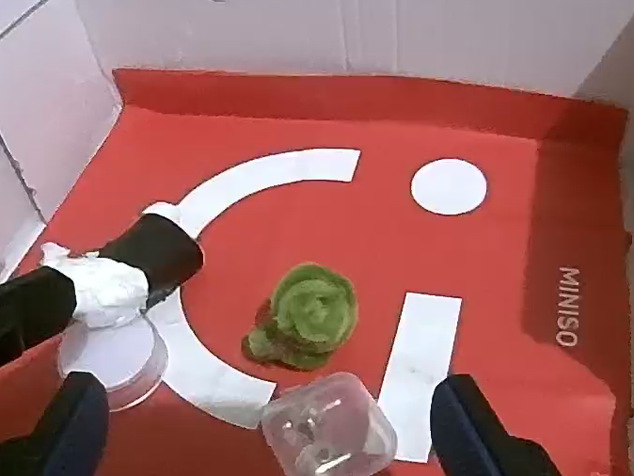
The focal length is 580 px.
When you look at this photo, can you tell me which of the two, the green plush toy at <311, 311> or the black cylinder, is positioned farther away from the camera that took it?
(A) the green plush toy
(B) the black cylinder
(B)
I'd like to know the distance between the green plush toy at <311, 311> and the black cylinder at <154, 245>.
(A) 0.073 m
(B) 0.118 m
(A)
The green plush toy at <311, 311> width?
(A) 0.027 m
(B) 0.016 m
(A)
